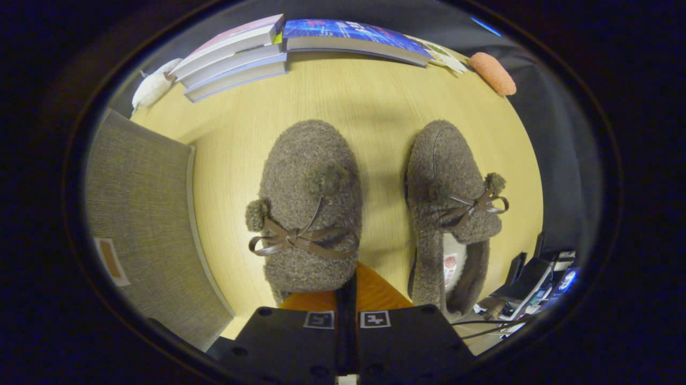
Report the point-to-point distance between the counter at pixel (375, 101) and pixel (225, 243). 264 millimetres
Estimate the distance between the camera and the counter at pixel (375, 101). 191 millimetres
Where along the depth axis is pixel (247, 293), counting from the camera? 146 millimetres
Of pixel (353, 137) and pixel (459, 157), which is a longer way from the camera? Pixel (353, 137)
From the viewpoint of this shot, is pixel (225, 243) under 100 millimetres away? No
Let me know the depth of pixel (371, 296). 88 millimetres
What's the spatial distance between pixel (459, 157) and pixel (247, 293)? 268 millimetres
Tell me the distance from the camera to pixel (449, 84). 225 millimetres
